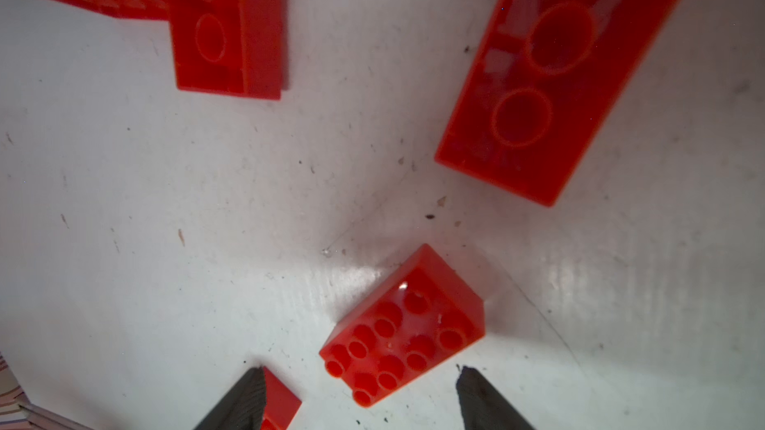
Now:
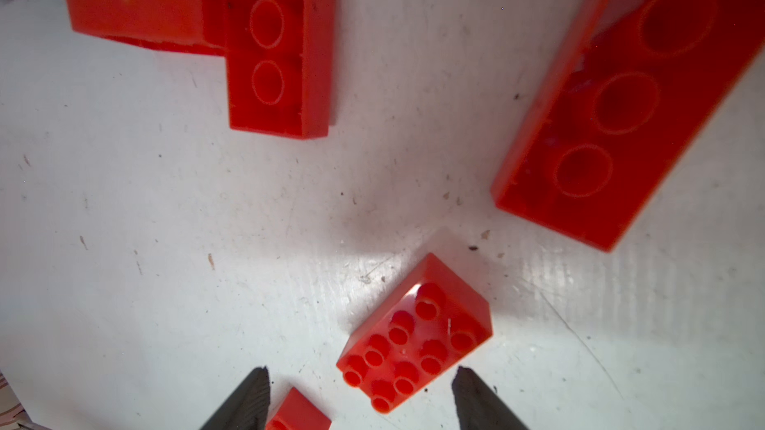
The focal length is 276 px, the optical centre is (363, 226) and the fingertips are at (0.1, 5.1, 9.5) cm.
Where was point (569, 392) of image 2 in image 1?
[532, 370]
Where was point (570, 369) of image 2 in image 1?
[532, 345]
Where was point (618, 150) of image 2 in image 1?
[556, 92]
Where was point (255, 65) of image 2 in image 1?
[197, 20]
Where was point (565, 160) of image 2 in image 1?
[503, 107]
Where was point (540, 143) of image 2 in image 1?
[475, 88]
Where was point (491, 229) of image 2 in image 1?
[447, 196]
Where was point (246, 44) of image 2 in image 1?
out of view
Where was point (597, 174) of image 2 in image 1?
[537, 121]
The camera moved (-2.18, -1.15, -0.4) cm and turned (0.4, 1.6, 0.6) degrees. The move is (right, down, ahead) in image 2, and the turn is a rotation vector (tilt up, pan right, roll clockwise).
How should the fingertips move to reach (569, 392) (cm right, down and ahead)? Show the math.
Match in image 1: (532, 370)
Lens distortion: small
Corrected for the turn = (532, 370) rotated by (-0.4, -1.6, -0.6) degrees = (524, 368)
Disparity in x = 524 - 569 = -45 px
Pixels from centre = 524 - 363 = 161 px
Depth = (focal length * move right - pixels from centre * move ahead) / disparity = (276 * (-2.18) - 161 * (-0.4)) / (-45) = (-601.68 - (-64.4)) / (-45) = -537.28 / (-45) = 11.9 cm
Right of the camera ~ 8.9 cm
Down from the camera ~ 6.7 cm
Offset = (right, down, depth) - fingertips = (8.9, 6.7, 11.9) - (0.1, 5.1, 9.5) = (8.8, 1.6, 2.4) cm
Between the fingers? no
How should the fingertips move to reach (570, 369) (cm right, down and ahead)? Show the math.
Match in image 1: (532, 345)
Lens distortion: small
Corrected for the turn = (532, 345) rotated by (-0.4, -1.6, -0.6) degrees = (523, 344)
Disparity in x = 523 - 570 = -47 px
Pixels from centre = 523 - 363 = 160 px
Depth = (focal length * move right - pixels from centre * move ahead) / disparity = (276 * (-2.18) - 160 * (-0.4)) / (-47) = (-601.68 - (-64)) / (-47) = -537.68 / (-47) = 11.4 cm
Right of the camera ~ 8.6 cm
Down from the camera ~ 5.5 cm
Offset = (right, down, depth) - fingertips = (8.6, 5.5, 11.4) - (0.1, 5.1, 9.5) = (8.5, 0.4, 1.9) cm
Between the fingers? no
